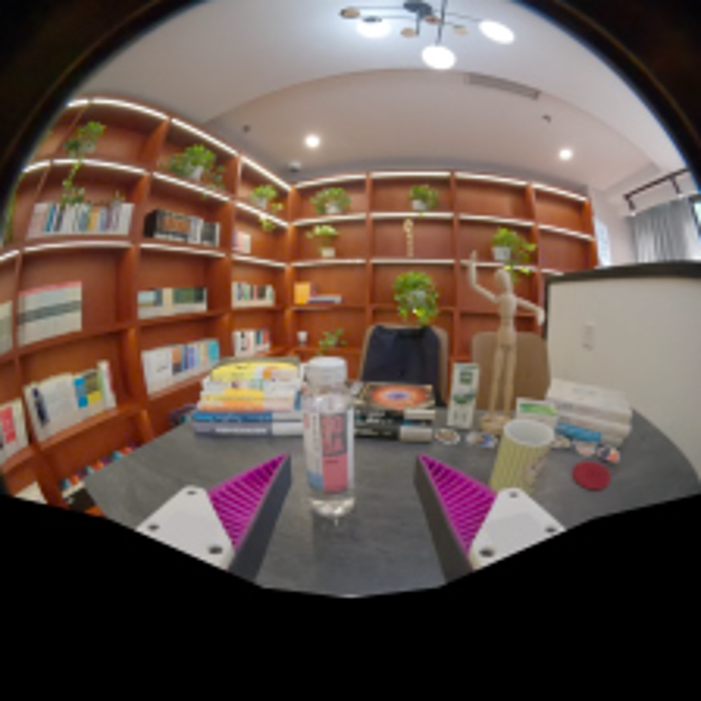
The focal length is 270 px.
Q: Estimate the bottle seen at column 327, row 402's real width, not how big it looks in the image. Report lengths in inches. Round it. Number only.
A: 2
